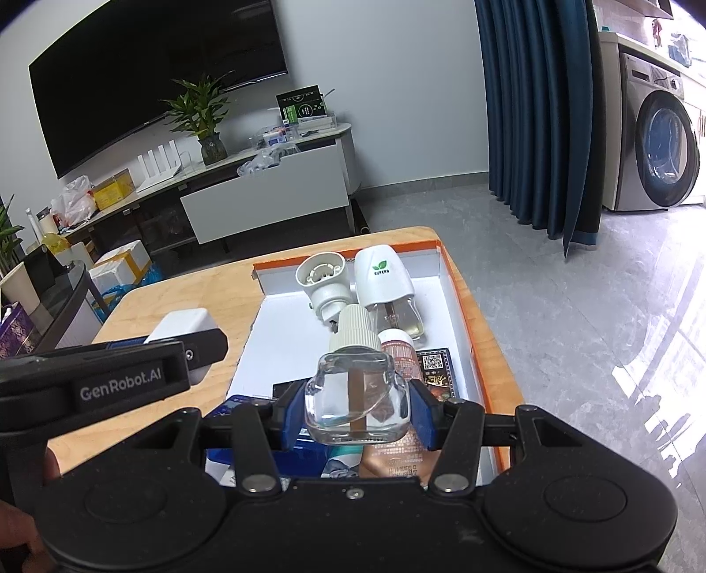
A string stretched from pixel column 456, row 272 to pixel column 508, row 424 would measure 0.28 m.
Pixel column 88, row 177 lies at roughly 1.23 m from the camera.
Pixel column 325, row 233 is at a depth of 1.38 m.
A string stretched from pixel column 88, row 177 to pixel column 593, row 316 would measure 2.31 m.
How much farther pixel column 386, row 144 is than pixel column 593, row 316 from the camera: 0.67 m.
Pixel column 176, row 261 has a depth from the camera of 1.48 m.
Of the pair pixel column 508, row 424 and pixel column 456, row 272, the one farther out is pixel column 456, row 272.
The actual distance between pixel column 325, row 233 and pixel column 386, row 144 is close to 0.54 m.
